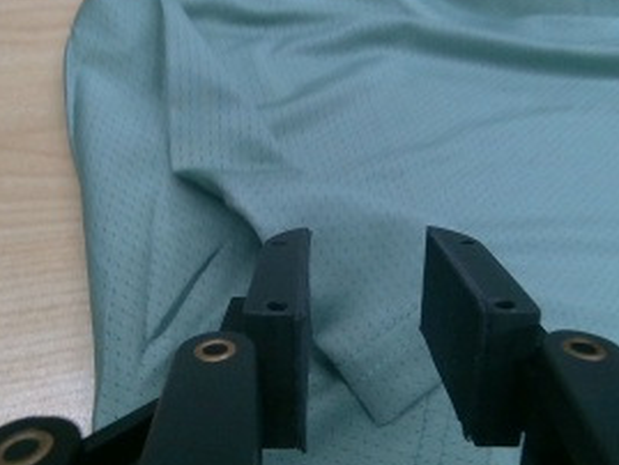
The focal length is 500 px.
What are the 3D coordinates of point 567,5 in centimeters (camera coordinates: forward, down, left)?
(22.1, -10.1, -11.5)

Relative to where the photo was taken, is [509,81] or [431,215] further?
[509,81]

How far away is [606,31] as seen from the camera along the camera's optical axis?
0.225 meters

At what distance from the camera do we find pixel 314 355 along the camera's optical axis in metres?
0.126

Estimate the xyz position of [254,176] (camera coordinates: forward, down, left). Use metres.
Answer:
(0.152, -0.017, 0.017)

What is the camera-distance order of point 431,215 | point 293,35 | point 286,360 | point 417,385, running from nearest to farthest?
1. point 286,360
2. point 417,385
3. point 431,215
4. point 293,35

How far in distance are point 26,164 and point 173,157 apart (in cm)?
4.4

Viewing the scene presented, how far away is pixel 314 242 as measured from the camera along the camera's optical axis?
134mm

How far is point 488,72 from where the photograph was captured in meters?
0.200

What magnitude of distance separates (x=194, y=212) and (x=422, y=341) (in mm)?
72

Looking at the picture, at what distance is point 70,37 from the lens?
175 millimetres

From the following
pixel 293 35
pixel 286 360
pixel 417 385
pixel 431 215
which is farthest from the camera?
pixel 293 35

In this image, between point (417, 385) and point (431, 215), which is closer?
point (417, 385)

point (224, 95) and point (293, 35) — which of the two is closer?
point (224, 95)

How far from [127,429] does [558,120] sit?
0.189 meters

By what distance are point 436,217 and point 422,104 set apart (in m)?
0.049

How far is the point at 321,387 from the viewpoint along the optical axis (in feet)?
0.397

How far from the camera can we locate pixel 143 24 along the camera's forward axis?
186mm

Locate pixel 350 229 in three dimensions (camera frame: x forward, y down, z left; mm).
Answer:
(138, -1, -11)

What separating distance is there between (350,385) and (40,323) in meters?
0.082

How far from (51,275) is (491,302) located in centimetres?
11.6

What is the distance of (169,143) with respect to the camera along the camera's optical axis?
15.5 centimetres

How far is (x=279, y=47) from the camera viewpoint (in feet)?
0.624
